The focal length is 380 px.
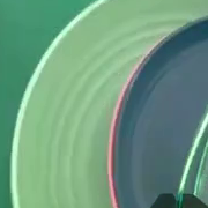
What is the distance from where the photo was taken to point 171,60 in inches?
8.90

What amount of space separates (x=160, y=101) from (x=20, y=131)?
8.3 cm

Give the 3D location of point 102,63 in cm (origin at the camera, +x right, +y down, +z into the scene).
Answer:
(0.0, -2.5, 23.8)

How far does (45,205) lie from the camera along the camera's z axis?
0.198 metres

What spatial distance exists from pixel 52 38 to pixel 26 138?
94 mm

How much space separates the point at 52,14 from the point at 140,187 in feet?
0.453

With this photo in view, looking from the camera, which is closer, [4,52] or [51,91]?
[51,91]

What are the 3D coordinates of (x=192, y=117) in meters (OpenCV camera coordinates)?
(0.056, 0.008, 0.231)

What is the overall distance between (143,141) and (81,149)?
0.039m

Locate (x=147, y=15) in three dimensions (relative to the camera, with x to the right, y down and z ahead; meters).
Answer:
(0.028, -0.056, 0.245)

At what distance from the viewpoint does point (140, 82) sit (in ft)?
0.686

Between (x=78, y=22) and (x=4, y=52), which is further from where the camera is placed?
(x=4, y=52)

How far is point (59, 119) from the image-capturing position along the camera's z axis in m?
0.218

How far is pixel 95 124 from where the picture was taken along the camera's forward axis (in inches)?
9.23

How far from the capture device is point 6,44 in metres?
0.256

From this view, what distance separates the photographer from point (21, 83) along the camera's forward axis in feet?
0.818

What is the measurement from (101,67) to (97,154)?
0.054 meters

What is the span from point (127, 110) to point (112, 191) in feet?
0.147

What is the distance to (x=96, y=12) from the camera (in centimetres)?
22.5

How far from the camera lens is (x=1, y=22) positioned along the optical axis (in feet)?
0.851
